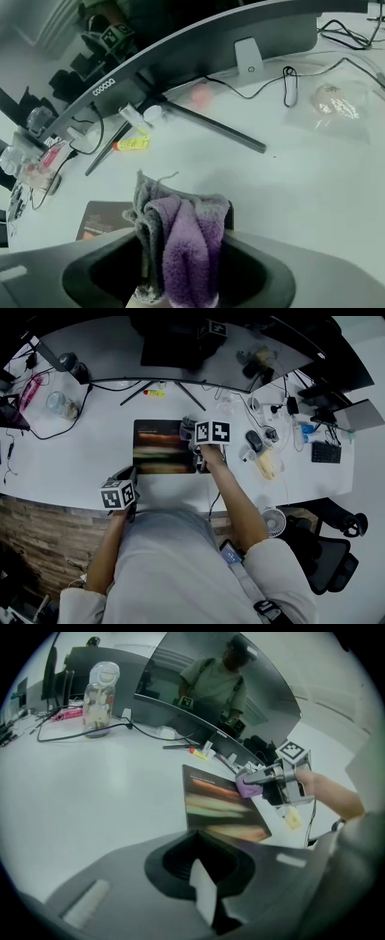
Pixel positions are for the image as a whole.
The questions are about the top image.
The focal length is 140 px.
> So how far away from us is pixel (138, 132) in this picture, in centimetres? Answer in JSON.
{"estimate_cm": 25.4}
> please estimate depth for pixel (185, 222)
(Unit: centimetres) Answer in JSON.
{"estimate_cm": 8.5}
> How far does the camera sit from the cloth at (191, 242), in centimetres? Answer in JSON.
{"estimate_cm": 7.3}
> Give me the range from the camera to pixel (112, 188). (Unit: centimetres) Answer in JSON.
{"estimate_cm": 20.8}
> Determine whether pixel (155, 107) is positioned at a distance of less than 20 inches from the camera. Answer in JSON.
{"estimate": true}
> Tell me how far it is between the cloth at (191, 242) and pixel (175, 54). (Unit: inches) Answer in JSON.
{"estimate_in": 9.9}
